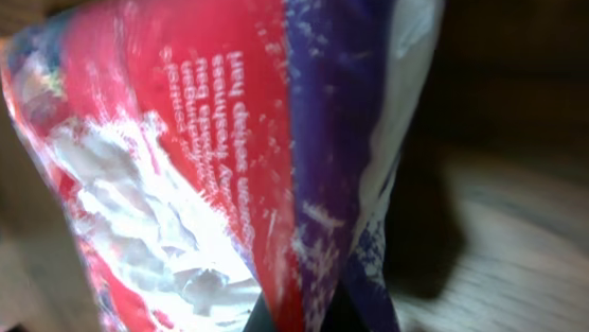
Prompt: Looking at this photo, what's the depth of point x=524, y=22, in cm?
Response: Approximately 7.9 cm.

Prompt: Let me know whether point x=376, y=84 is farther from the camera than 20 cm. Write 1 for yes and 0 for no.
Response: 0

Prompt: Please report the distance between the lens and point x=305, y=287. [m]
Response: Approximately 0.071 m.

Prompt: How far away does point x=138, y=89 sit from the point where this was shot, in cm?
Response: Approximately 10.5 cm.

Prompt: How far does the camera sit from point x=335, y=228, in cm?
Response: Approximately 7.7 cm.

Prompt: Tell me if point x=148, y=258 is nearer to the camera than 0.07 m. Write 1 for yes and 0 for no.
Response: 0

